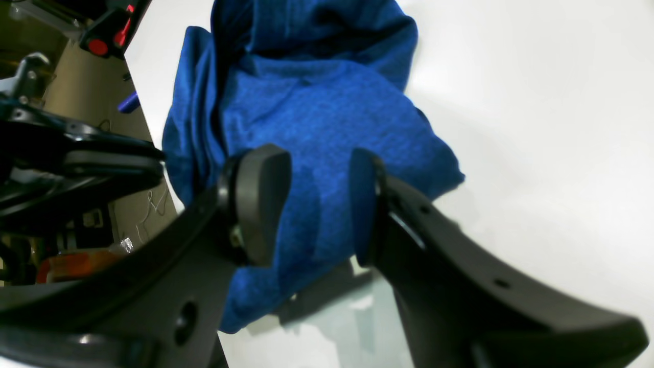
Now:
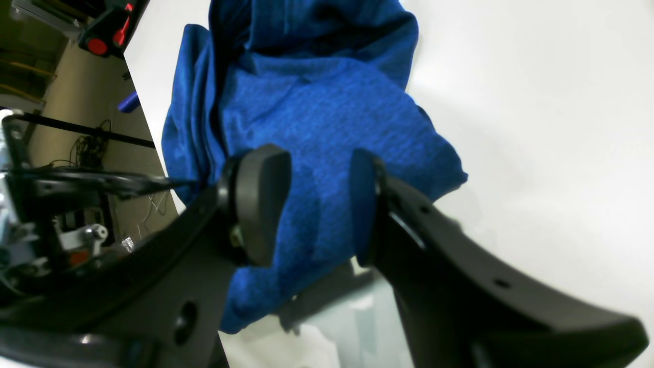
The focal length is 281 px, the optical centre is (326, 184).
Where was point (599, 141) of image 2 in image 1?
[595, 143]
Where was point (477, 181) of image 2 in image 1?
[475, 181]
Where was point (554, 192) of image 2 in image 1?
[551, 192]
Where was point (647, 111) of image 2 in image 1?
[641, 113]
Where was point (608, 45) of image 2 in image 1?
[604, 48]
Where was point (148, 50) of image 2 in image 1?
[149, 51]
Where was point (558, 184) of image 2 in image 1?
[555, 185]
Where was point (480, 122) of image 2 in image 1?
[478, 124]
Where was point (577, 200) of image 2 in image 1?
[573, 200]
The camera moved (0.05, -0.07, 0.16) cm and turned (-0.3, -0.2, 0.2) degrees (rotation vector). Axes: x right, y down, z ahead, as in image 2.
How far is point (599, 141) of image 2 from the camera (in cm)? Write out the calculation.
Same point in image 1: (595, 143)
Lens distortion: small
Without the rotation = (595, 143) rotated by (0.3, 0.2, -0.2) degrees = (597, 140)
Shift in x = 597 − 599 = -2 px, too small to triangulate
Estimated depth ≈ 10.9 cm
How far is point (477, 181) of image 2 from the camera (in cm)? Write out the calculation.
Same point in image 1: (475, 181)
Lens distortion: small
Without the rotation = (475, 181) rotated by (0.3, 0.2, -0.2) degrees = (476, 179)
Shift in y = 179 − 181 = -2 px, too small to triangulate
Estimated depth ≈ 13.2 cm
